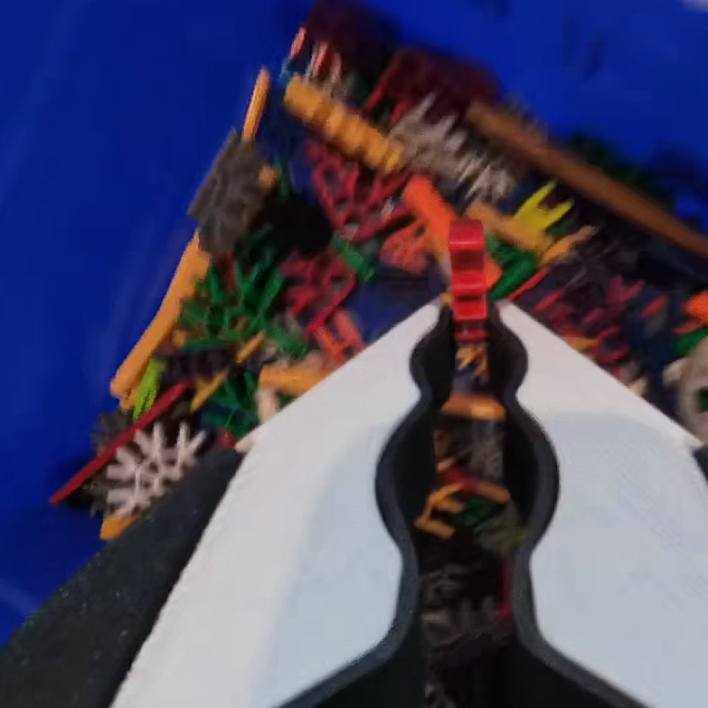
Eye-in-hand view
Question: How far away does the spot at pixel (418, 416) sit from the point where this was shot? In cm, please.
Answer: The depth is 10.1 centimetres.

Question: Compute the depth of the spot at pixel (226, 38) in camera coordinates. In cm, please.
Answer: Roughly 20.7 centimetres.

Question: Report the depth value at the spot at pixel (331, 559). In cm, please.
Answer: Close to 8.0 centimetres.

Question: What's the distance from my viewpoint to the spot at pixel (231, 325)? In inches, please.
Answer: The depth is 9.3 inches.

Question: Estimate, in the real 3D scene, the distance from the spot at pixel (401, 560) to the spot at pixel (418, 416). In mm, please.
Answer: 27 millimetres

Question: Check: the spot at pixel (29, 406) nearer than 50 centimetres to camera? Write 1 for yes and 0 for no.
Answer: 1

